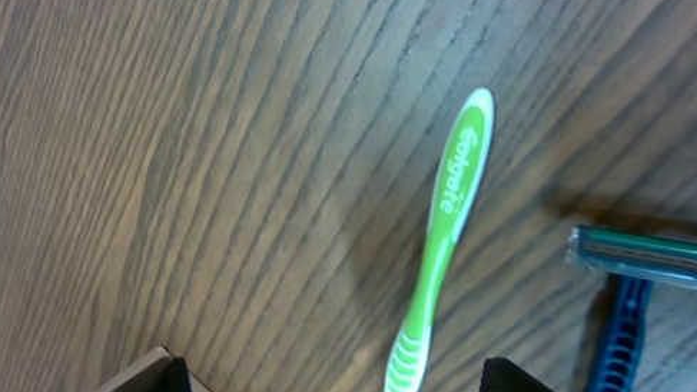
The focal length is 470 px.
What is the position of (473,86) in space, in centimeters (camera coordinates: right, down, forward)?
(3.9, -3.4, 14.9)

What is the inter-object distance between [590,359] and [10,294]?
28.7 cm

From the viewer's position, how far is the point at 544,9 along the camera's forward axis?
13.9 cm

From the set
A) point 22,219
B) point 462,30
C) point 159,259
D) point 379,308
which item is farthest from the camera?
point 22,219

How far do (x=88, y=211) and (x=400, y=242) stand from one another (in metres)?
0.152

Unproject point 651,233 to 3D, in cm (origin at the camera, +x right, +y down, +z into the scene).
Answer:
(9.0, 1.1, 14.1)

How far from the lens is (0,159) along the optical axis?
0.752 feet

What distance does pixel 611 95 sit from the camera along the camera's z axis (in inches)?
5.42

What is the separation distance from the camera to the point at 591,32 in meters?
0.136

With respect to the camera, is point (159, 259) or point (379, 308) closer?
point (379, 308)

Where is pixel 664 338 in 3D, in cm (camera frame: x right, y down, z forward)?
(9.8, 4.4, 14.5)

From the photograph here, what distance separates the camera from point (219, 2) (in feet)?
0.564

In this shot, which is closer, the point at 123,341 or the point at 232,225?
the point at 232,225

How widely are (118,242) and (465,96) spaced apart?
0.551ft

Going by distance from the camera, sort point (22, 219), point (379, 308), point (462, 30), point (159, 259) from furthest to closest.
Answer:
point (22, 219), point (159, 259), point (379, 308), point (462, 30)

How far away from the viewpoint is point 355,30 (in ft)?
0.518

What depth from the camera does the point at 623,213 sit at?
0.143 meters

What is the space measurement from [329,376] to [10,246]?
0.189 m

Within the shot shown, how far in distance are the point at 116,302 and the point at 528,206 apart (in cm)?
19.3

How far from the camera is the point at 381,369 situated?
18.1cm

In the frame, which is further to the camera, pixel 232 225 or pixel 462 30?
pixel 232 225

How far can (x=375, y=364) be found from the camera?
181 mm

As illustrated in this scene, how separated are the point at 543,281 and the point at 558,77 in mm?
64
